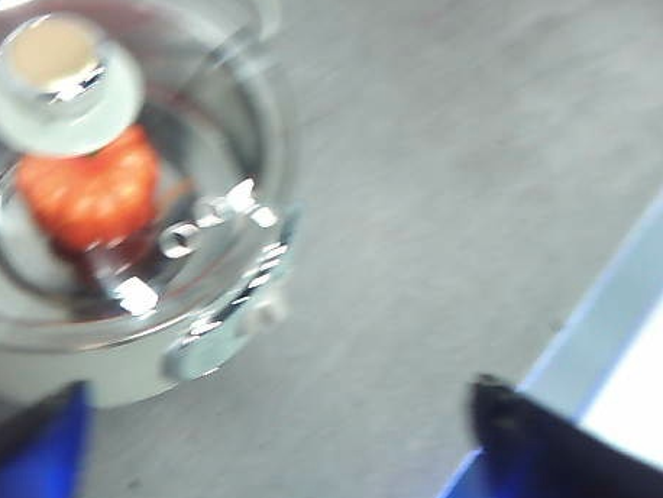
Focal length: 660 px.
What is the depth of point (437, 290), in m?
0.490
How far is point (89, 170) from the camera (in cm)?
38.5
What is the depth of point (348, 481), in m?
0.429
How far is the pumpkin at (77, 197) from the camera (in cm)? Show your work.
True size ≈ 8.0 cm
Opposite edges: (30, 211), (159, 175)
Apparent size = √((159 - 30)² + (211 - 175)²) = 134 px
Distance = focal length · true size / apparent size = 660 · 8.0 / 134 = 39.4 cm
